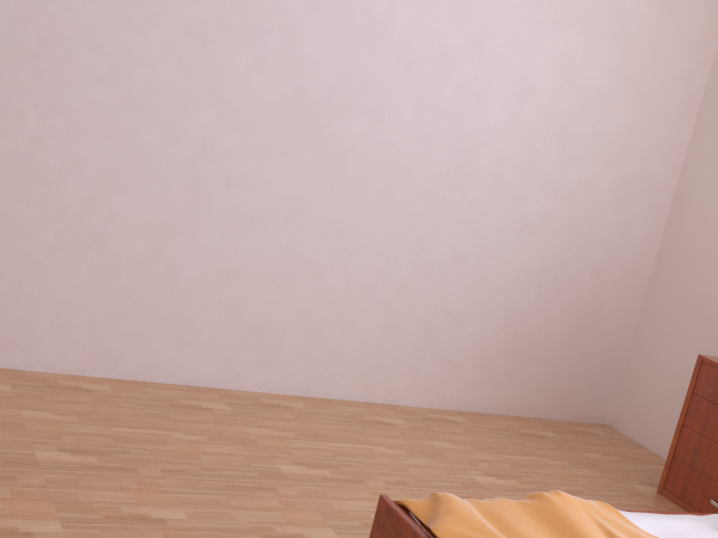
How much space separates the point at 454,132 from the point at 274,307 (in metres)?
1.08

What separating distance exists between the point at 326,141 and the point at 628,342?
196 cm

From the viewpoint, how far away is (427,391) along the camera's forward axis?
4867 millimetres

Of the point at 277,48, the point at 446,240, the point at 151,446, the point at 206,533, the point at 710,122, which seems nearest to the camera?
the point at 206,533

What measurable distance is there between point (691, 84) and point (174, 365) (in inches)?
109

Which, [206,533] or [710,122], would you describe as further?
[710,122]

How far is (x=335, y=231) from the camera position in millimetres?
4496

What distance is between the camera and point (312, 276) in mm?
4504

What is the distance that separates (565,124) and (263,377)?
1773 mm

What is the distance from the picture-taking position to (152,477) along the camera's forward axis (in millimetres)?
3348

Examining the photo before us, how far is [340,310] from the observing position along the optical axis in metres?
4.59

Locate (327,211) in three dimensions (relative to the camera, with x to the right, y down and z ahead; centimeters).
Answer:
(-13, -24, 446)

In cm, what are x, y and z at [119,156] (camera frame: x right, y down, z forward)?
(-89, -42, 407)

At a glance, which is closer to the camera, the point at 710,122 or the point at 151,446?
the point at 151,446

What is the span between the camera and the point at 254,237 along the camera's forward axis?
4357mm

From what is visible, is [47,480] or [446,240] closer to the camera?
[47,480]

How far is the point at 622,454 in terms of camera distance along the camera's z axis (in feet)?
15.9

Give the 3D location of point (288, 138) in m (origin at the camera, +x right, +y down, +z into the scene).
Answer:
(-0.28, -0.52, 4.32)

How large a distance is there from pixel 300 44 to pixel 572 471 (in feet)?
6.82

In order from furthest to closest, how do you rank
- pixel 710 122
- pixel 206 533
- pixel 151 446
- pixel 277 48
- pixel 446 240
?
pixel 710 122, pixel 446 240, pixel 277 48, pixel 151 446, pixel 206 533

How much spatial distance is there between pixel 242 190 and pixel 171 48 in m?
0.61

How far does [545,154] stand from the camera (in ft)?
15.8

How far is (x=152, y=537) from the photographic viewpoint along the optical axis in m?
2.93
